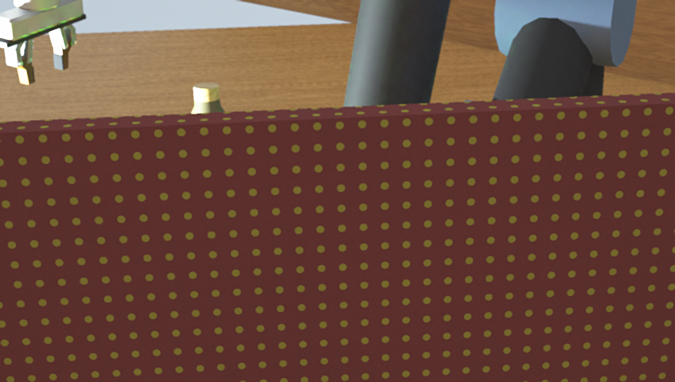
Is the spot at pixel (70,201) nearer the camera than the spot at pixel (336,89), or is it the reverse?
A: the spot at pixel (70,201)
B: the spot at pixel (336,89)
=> A
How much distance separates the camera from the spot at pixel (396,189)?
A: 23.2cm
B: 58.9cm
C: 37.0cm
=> B
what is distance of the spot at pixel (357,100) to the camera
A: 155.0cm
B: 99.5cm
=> B
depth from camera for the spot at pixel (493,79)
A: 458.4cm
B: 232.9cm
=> A
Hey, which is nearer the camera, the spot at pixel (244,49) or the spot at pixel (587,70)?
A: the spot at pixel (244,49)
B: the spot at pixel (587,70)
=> B
